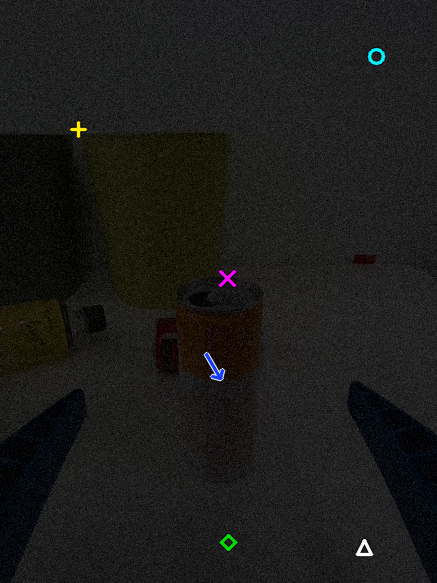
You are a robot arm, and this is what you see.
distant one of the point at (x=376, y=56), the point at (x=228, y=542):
the point at (x=376, y=56)
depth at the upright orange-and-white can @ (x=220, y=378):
21 cm
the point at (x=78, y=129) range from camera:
56 cm
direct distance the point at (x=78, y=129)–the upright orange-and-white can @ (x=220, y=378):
51 cm
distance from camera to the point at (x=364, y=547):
21 cm
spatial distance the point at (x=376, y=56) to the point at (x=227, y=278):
53 cm
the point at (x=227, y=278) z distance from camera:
24 cm
